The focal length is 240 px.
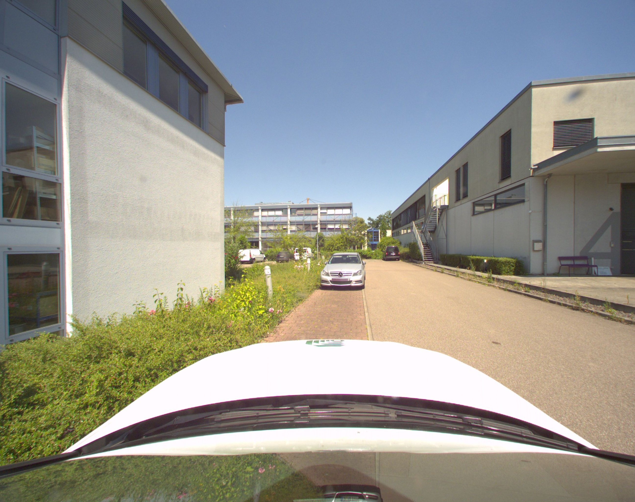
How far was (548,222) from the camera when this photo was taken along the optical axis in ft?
37.3

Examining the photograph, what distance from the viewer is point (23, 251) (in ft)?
15.4

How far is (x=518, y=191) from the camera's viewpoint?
48.2 ft

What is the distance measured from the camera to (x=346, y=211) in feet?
149

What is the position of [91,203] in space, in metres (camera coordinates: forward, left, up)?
(5.69, 5.51, 1.08)

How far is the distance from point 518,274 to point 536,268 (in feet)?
2.64

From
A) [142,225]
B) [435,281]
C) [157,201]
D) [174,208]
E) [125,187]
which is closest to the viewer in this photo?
[125,187]

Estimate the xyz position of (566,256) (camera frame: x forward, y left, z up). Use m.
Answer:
(11.22, -11.55, -0.34)

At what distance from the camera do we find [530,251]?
1154 centimetres

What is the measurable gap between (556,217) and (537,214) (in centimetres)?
84

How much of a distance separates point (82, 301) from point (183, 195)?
4421mm

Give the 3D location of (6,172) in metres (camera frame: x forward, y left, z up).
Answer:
(4.46, 5.92, 1.43)

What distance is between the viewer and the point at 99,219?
5.85 meters

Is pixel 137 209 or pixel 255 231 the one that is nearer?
pixel 137 209

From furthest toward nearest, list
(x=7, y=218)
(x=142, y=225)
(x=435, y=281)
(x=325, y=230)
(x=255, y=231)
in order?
(x=325, y=230), (x=255, y=231), (x=435, y=281), (x=142, y=225), (x=7, y=218)

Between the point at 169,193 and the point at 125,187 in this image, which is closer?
the point at 125,187

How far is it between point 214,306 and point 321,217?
4159cm

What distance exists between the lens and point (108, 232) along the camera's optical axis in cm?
605

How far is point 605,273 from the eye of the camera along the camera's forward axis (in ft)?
35.7

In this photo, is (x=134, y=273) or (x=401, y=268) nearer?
(x=134, y=273)

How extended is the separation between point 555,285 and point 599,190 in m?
6.43

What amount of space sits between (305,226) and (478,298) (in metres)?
40.6

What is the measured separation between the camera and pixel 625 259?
11187mm
